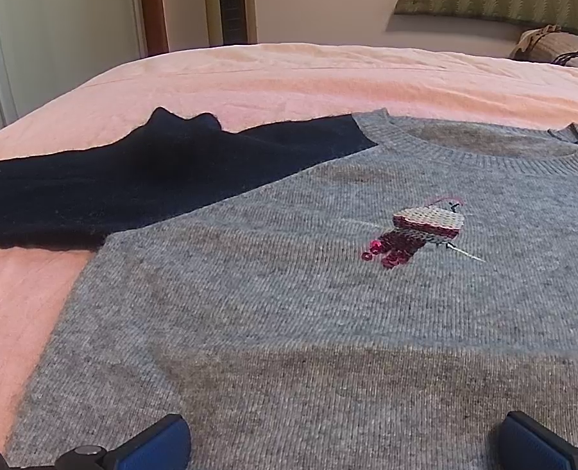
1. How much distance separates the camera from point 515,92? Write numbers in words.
Forty-seven centimetres
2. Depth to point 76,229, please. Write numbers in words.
Twenty-six centimetres
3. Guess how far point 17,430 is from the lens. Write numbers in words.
Fourteen centimetres
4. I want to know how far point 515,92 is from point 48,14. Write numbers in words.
One hundred two centimetres
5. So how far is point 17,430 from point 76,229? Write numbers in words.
Fourteen centimetres
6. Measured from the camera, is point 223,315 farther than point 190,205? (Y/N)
N
